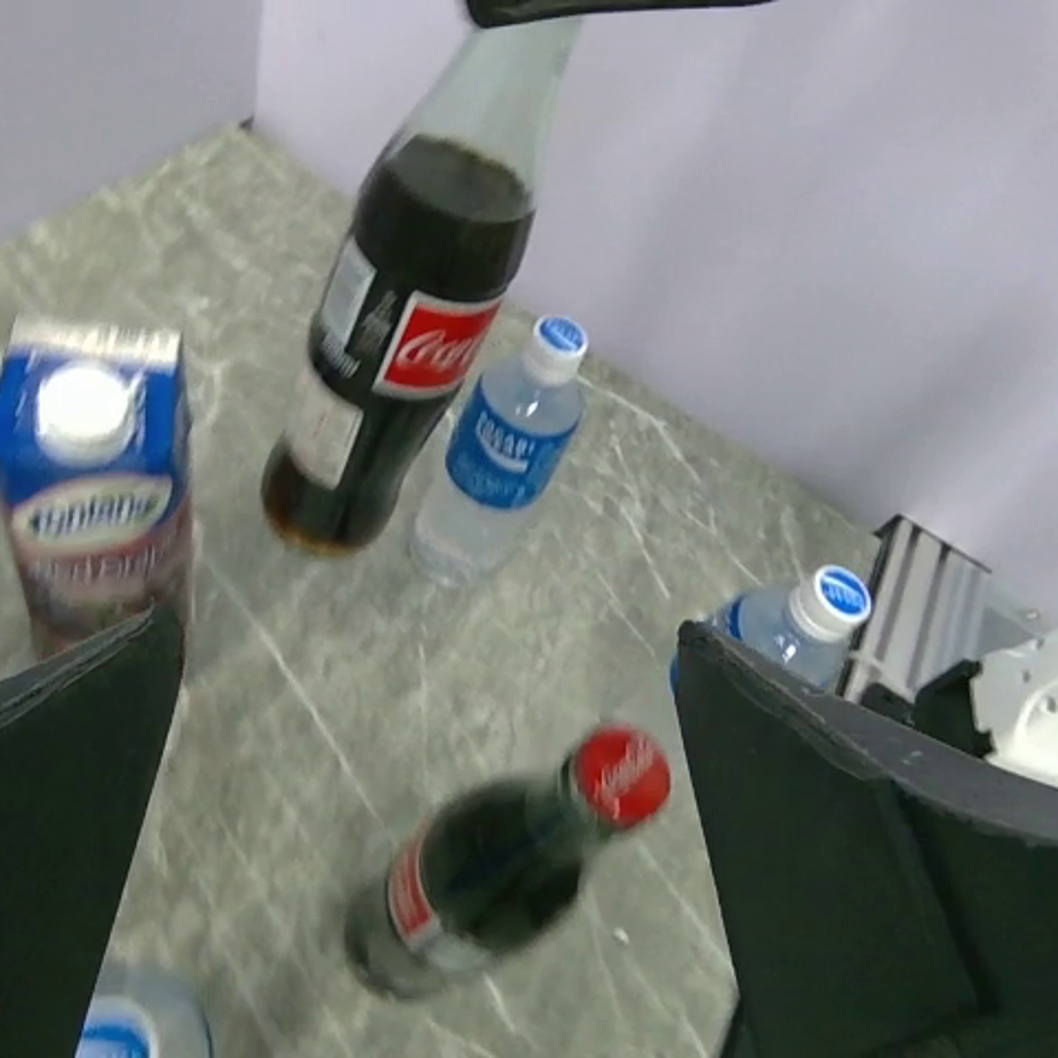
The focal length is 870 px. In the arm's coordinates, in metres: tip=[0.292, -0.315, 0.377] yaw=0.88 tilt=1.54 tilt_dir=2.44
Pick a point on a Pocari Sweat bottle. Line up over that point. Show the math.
Pocari Sweat bottle: pixel (519, 419)
Going straight down, the gripper lands at: (261, 996)
Error right in the picture ≈ 0.084 m
Error up in the picture ≈ 0.255 m
Picture right, in the arm's axes = (cos(yaw), sin(yaw)) = (cos(0.88), sin(0.88)) = (0.637, 0.771)
Picture up, in the arm's axes = (-sin(yaw), cos(yaw)) = (-0.771, 0.637)
Move = error right × picture right + error up × picture up = 0.084 × (0.637, 0.771) + 0.255 × (-0.771, 0.637) = (-0.143, 0.227) m
New position = tip + move = (0.292, -0.315) + (-0.143, 0.227) = (0.149, -0.088) m
Length of the move = √((-0.143)² + 0.227²) = 0.268 m
Lined up before moving (within 0.02 m)? 0.268 ≥ 0.02, so no
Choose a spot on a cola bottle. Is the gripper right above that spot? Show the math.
Cola bottle: pixel (435, 241)
Going straight down, the gripper lands at: (261, 996)
Error right in the picture ≈ 0.004 m
Error up in the picture ≈ 0.167 m
Picture right, in the arm's axes = (cos(yaw), sin(yaw)) = (cos(0.88), sin(0.88)) = (0.637, 0.771)
Picture up, in the arm's axes = (-sin(yaw), cos(yaw)) = (-0.771, 0.637)
Move = error right × picture right + error up × picture up = 0.004 × (0.637, 0.771) + 0.167 × (-0.771, 0.637) = (-0.126, 0.109) m
New position = tip + move = (0.292, -0.315) + (-0.126, 0.109) = (0.166, -0.206) m
Length of the move = √((-0.126)² + 0.109²) = 0.167 m
Lined up (within 0.02 m)? 0.167 ≥ 0.02, so no
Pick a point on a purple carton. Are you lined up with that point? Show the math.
Purple carton: pixel (89, 417)
Going straight down, the gripper lands at: (261, 996)
Error right in the picture ≈ -0.100 m
Error up in the picture ≈ 0.138 m
Picture right, in the arm's axes = (cos(yaw), sin(yaw)) = (cos(0.88), sin(0.88)) = (0.637, 0.771)
Picture up, in the arm's axes = (-sin(yaw), cos(yaw)) = (-0.771, 0.637)
Move = error right × picture right + error up × picture up = -0.100 × (0.637, 0.771) + 0.138 × (-0.771, 0.637) = (-0.170, 0.011) m
New position = tip + move = (0.292, -0.315) + (-0.170, 0.011) = (0.122, -0.304) m
Length of the move = √((-0.170)² + 0.011²) = 0.170 m
Lined up (within 0.02 m)? 0.170 ≥ 0.02, so no
